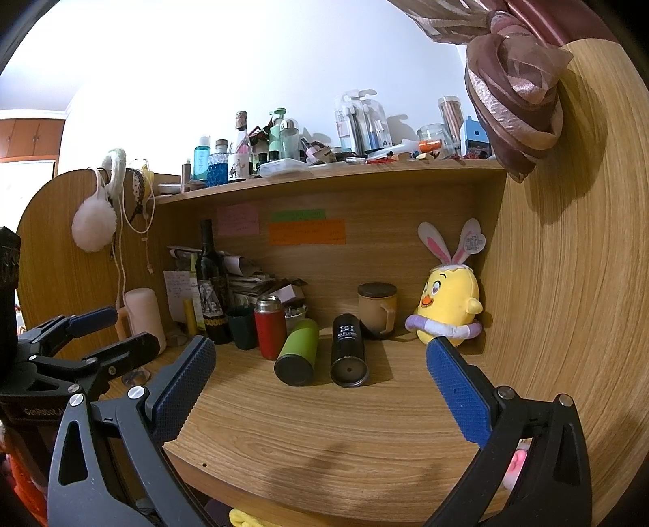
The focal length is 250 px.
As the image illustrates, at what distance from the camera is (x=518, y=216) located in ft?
0.90

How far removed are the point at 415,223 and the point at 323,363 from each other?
37.4 centimetres

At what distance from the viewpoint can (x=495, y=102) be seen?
0.453 feet

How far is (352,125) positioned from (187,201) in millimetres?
420

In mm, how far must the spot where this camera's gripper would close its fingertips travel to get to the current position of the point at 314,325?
415

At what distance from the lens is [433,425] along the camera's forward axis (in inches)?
10.66

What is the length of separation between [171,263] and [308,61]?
2.328ft

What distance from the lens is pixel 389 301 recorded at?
0.52 meters

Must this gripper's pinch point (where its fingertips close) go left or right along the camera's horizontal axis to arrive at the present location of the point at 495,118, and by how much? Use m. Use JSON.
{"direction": "right", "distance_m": 0.154}

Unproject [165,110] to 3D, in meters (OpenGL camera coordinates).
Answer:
(-0.610, 0.631, -0.703)

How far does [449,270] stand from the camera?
456 millimetres

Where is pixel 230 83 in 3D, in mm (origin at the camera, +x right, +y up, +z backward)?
(-292, 610, -618)

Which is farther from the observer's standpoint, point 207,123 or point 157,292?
point 207,123

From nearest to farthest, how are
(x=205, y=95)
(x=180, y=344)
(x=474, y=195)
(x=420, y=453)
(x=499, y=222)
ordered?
(x=420, y=453) < (x=499, y=222) < (x=474, y=195) < (x=180, y=344) < (x=205, y=95)

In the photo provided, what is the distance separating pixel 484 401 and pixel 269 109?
2.524 feet

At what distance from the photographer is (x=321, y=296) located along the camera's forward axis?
2.165ft

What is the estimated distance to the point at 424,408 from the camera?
31.0cm

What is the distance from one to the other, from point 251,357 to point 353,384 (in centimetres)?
23.2

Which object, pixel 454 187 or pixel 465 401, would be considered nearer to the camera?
pixel 465 401

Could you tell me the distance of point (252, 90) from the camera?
0.61 metres

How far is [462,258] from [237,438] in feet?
1.70

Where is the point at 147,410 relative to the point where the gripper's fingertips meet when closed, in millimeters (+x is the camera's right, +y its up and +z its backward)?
(-57, -9, 72)

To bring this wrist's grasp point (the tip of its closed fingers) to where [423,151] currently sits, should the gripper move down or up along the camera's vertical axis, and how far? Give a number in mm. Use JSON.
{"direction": "up", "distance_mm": 233}

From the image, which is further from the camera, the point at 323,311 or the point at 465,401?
the point at 323,311

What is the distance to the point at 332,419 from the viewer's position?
31.4 cm

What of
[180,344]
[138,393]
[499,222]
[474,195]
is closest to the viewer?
[138,393]

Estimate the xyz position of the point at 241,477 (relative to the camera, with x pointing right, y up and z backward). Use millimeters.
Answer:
(-90, -242, -205)
